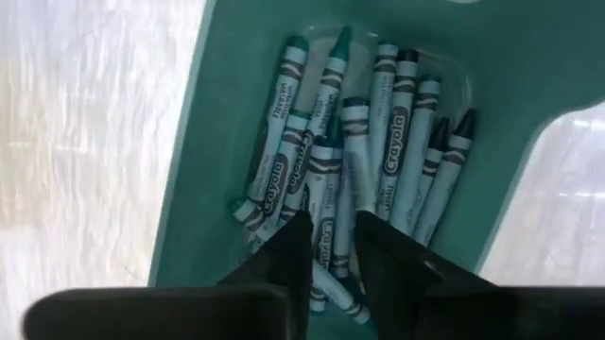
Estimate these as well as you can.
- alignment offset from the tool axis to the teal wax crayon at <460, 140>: right: 5 cm and up: 3 cm
